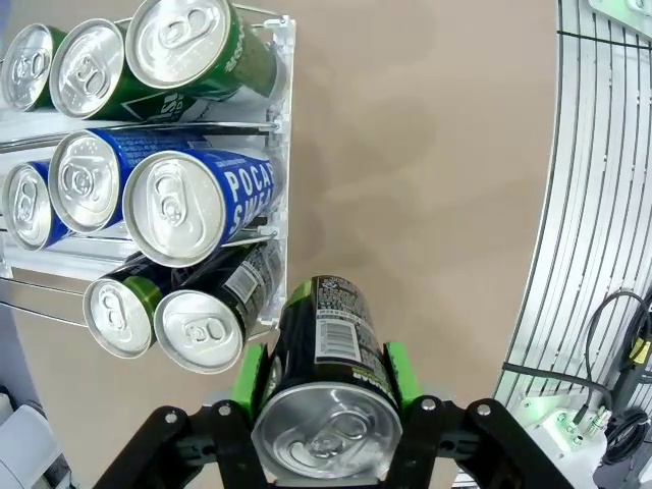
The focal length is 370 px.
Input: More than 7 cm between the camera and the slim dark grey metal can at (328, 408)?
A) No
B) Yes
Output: B
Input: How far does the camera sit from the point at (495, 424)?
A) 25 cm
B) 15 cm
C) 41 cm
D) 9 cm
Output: D
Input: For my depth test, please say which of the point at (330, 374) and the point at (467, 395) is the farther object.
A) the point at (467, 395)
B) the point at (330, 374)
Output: A
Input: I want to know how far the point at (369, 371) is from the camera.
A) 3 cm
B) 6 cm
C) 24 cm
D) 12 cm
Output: D
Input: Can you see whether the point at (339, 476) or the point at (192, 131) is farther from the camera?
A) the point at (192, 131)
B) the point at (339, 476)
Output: A
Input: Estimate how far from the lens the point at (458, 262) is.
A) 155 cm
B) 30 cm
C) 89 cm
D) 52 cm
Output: B
